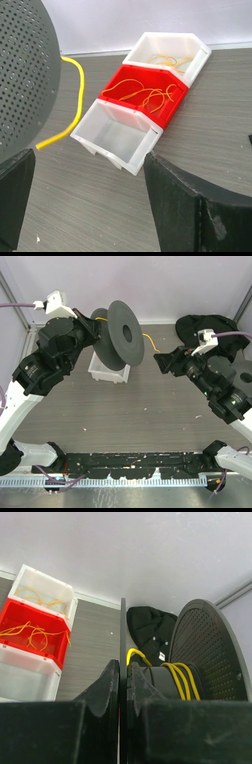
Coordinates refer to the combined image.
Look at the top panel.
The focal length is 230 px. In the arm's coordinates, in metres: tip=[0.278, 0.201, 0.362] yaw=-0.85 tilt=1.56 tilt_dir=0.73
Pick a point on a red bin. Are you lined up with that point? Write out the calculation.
Red bin: at (167, 113)
Spot straight below the gripper: (184, 251)
Error right in the picture ≈ 0.037 m, after correcting for the viewing angle (in raw pixels, the point is left of the landing spot)
Error up in the picture ≈ 0.266 m
Picture right, in the arm's axes = (cos(yaw), sin(yaw)) = (cos(-0.85), sin(-0.85)) = (0.660, -0.751)
Picture up, in the arm's axes = (-sin(yaw), cos(yaw)) = (0.751, 0.660)
Move = error right × picture right + error up × picture up = 0.037 × (0.660, -0.751) + 0.266 × (0.751, 0.660) = (0.224, 0.148) m
Target = tip + move = (0.278, 0.201) + (0.224, 0.148) = (0.502, 0.349) m
Length of the move = √(0.224² + 0.148²) = 0.268 m
Lined up (within 0.02 m)? 0.268 ≥ 0.02, so no
